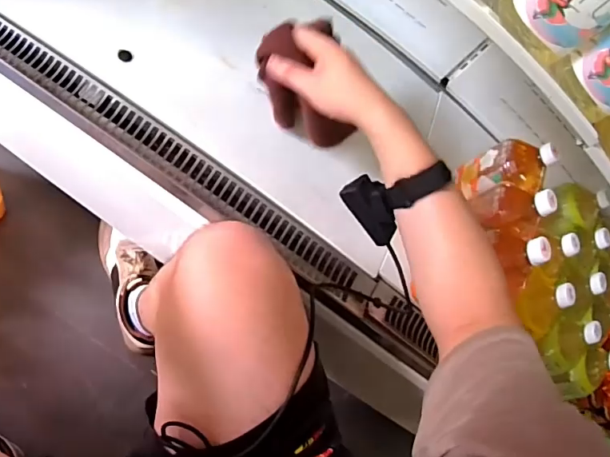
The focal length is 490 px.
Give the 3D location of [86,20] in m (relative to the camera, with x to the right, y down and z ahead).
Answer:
(-0.296, -0.299, 0.601)

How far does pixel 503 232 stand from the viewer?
0.641 metres

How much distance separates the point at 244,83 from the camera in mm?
674

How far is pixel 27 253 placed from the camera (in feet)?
2.632

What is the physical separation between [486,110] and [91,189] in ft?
2.516

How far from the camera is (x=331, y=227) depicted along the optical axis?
0.691 metres

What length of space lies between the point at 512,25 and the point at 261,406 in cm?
42.4

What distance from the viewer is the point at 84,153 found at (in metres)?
0.777

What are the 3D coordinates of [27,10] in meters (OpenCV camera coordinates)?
(-0.373, -0.312, 0.560)

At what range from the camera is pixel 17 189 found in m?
0.826

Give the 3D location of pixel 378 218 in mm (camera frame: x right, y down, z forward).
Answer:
(75, -9, 498)

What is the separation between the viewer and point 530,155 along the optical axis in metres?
0.720

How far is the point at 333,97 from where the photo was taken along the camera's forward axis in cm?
46.8

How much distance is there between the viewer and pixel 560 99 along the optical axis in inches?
15.96
